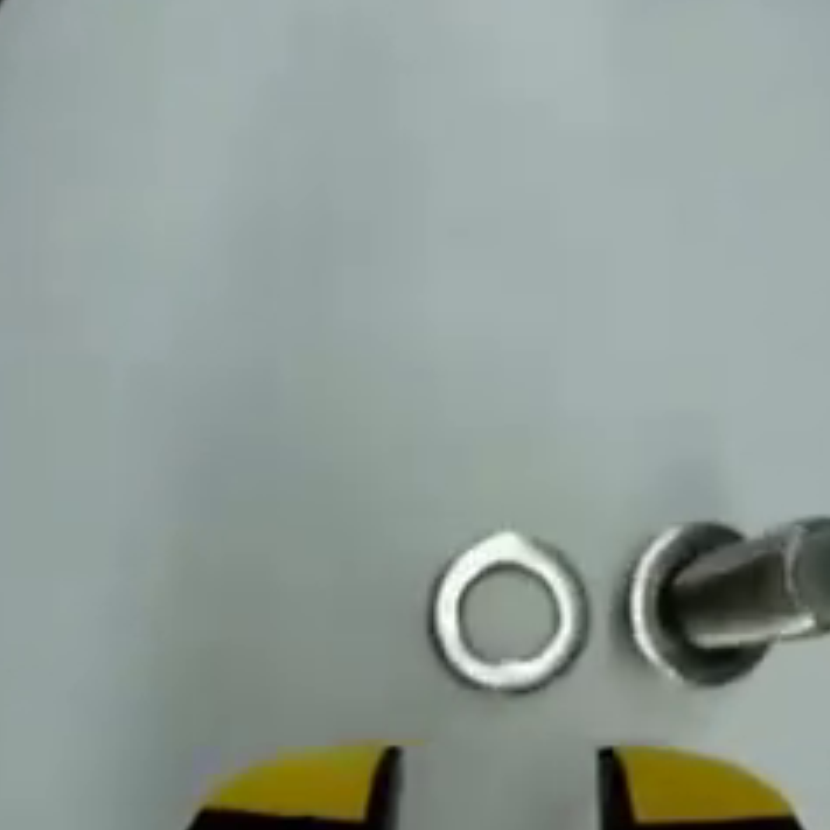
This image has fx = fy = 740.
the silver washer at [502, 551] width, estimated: 3cm
